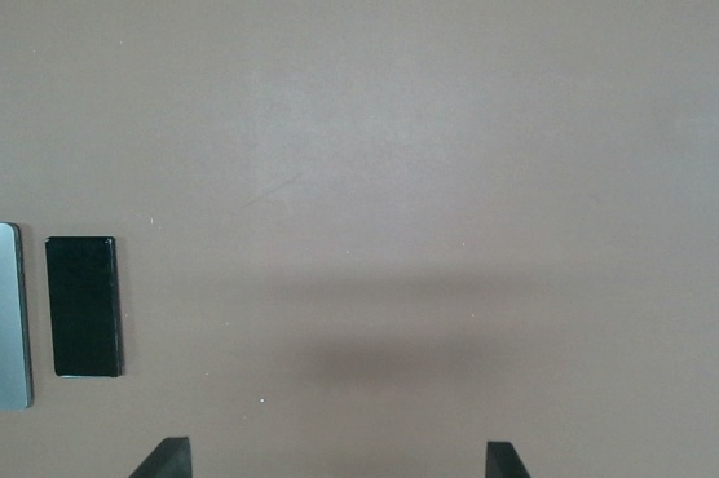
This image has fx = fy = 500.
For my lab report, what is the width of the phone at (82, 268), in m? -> 0.075 m.
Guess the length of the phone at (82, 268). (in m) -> 0.158 m.
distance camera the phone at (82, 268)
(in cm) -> 54.2 cm.
